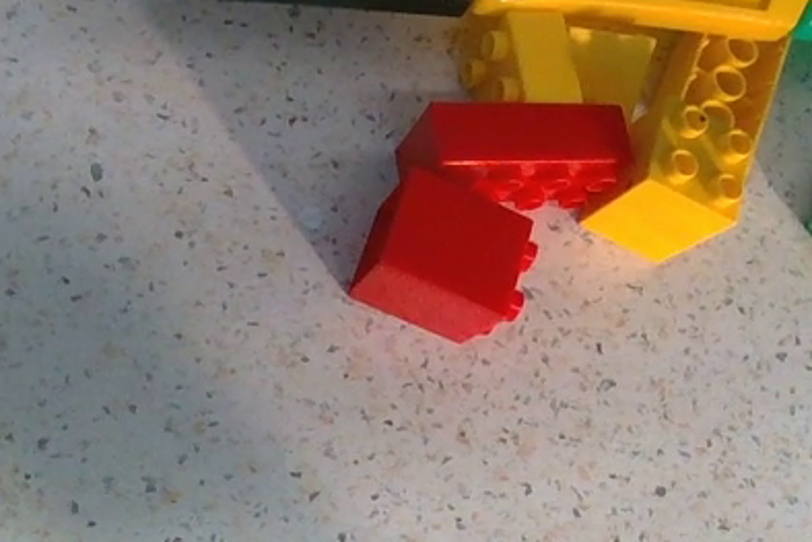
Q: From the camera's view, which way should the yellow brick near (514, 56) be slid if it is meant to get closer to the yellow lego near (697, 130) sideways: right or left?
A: right
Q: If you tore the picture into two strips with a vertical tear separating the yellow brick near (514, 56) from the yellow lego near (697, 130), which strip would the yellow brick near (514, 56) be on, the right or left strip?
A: left
